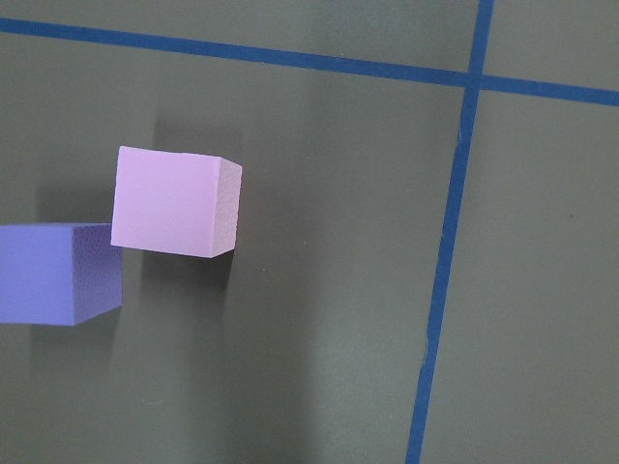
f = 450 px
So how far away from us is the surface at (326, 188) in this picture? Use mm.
321 millimetres
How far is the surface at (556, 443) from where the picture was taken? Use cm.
32.0 centimetres
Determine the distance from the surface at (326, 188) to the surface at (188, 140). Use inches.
4.2 inches
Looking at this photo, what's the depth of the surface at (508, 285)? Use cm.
31.6 centimetres
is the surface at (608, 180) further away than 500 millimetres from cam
No
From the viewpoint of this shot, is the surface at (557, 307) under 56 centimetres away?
Yes
